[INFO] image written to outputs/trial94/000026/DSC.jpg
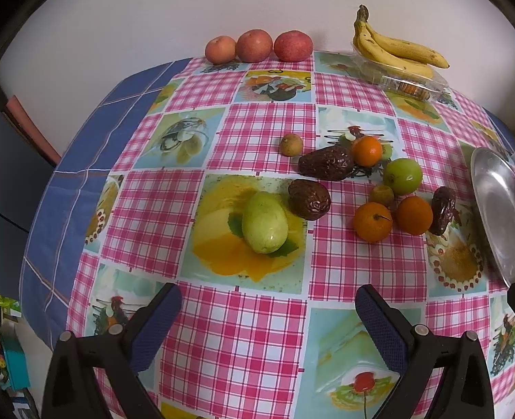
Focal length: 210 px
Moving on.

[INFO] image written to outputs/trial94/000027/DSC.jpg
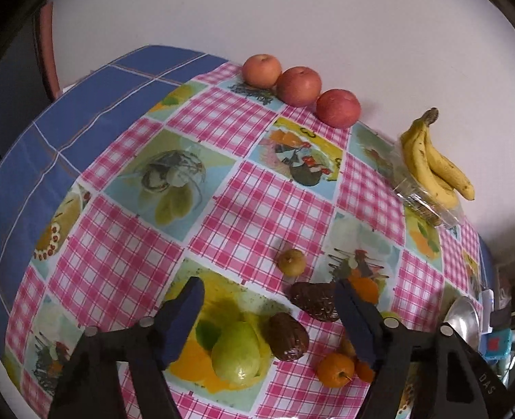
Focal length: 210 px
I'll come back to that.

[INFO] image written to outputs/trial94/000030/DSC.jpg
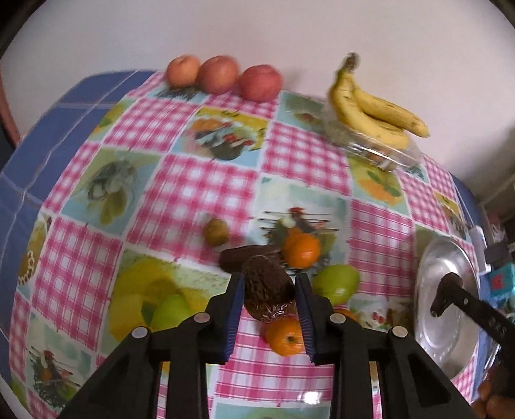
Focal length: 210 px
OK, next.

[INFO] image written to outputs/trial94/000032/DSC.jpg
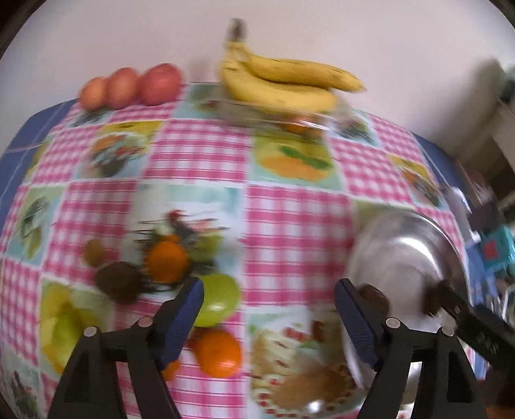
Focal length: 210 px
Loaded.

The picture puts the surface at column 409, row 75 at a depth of 28.6 centimetres.
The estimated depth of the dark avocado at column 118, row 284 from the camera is 13.3 centimetres.
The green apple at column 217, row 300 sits 13.7 centimetres from the camera.
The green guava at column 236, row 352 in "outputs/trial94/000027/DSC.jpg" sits 12.3 centimetres from the camera.
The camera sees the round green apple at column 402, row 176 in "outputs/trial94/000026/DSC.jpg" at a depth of 16.7 centimetres.
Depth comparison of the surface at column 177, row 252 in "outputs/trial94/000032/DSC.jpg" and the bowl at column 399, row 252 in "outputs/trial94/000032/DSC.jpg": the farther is the bowl at column 399, row 252 in "outputs/trial94/000032/DSC.jpg".
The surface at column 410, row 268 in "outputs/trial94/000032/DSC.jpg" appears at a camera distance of 20.4 centimetres.
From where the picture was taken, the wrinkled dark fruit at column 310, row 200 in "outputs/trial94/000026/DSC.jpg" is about 17.2 centimetres away.
